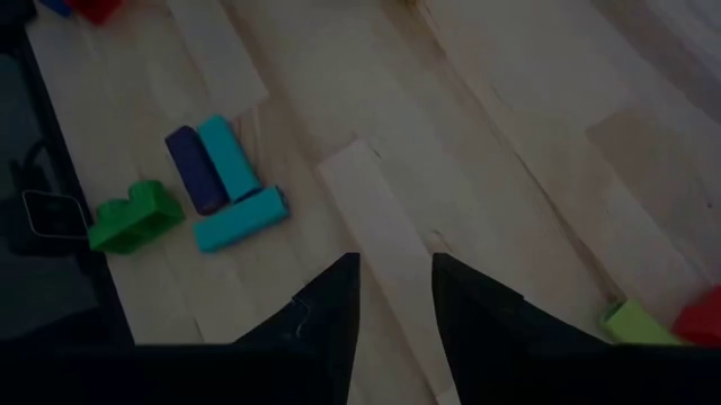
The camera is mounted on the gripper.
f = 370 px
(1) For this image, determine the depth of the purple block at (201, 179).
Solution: 29.4 cm.
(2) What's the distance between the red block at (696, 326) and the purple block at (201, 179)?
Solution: 34.8 cm.
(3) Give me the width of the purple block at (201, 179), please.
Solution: 2.7 cm.
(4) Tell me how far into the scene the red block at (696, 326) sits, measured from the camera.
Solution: 21.1 cm.
